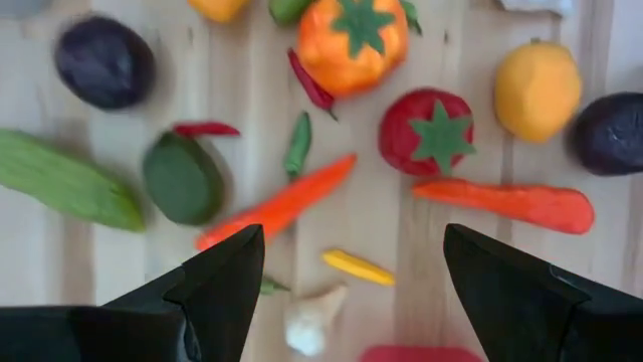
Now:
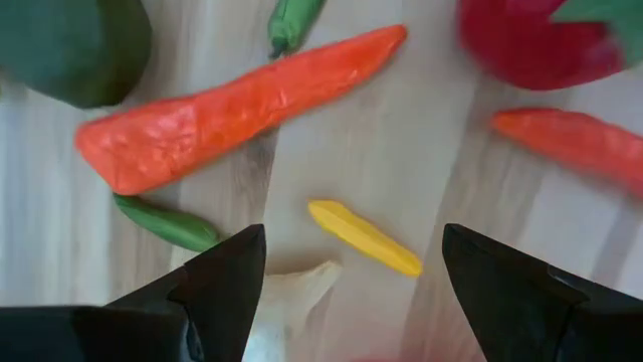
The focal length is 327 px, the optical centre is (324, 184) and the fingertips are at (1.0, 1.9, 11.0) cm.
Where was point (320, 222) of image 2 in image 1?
[330, 263]
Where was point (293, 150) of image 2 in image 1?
[308, 226]
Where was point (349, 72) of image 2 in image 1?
[331, 183]
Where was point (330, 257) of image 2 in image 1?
[339, 283]
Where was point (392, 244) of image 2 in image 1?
[374, 268]
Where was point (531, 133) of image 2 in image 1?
[437, 193]
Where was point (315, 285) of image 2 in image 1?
[334, 300]
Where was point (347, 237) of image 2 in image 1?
[346, 269]
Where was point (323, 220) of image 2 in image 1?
[331, 262]
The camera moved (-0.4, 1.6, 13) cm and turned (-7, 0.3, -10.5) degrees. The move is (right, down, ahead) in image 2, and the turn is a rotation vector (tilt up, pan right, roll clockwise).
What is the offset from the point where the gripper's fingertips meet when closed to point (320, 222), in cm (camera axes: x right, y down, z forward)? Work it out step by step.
Same point in image 1: (330, 263)
Lens distortion: small
Without the rotation = (330, 263) rotated by (7, -0.3, 10.5) degrees = (318, 222)
Parallax in x = 318 - 320 = -2 px, too small to triangulate
Depth by eye ≈ 16.1 cm
Right of the camera = (x - centre x) × depth / focal length = (320 - 324) × 16.1 / 327 = -0.2 cm
Down from the camera = (y - centre y) × depth / focal length = (222 - 184) × 16.1 / 327 = 1.9 cm
From the fingertips = (right, down, depth) - fingertips = (-0.2, 1.9, 16.1) - (1.0, 1.9, 11.0) = (-1.2, 0.0, 5.1) cm
Would the fingertips close on that exact spot? no
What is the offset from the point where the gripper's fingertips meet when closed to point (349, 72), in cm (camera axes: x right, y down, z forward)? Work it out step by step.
Same point in image 1: (331, 183)
Lens distortion: small
Without the rotation = (331, 183) rotated by (7, -0.3, 10.5) degrees = (333, 144)
Parallax in y = 144 - 72 = 72 px
Pixels from centre = 144 - 184 = -40 px
Depth = (focal length × move down - pixels from centre × move ahead) / parallax = (327 × 1.6 - (-40) × 13) / 72 = (523.2 - (-520)) / 72 = 1043.2 / 72 = 14.5 cm
Right of the camera = (x - centre x) × depth / focal length = (349 - 324) × 14.5 / 327 = 1.1 cm
Down from the camera = (y - centre y) × depth / focal length = (72 - 184) × 14.5 / 327 = -5.0 cm
From the fingertips = (right, down, depth) - fingertips = (1.1, -5.0, 14.5) - (1.0, 1.9, 11.0) = (0.1, -6.9, 3.5) cm
Would the fingertips close on that exact spot? no
